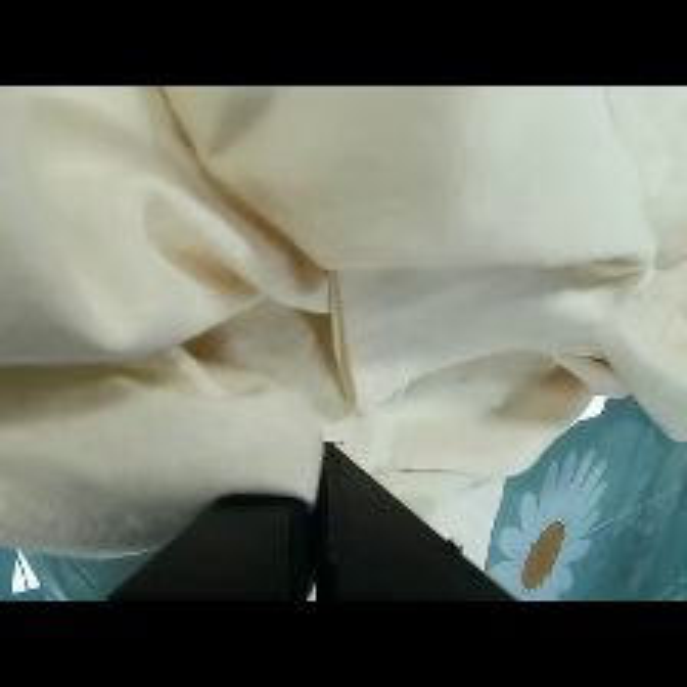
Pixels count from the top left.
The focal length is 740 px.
Point (676, 495) lies at roughly 50.7cm from the camera.
Measured point to point, point (556, 571) and point (571, 519) are 3.2cm apart.
The depth at point (532, 498) is 35.0cm.
The z-distance from the camera to point (562, 498) is 37.5cm.
Looking at point (673, 538) and point (571, 519), what sits nearer the lens is point (571, 519).
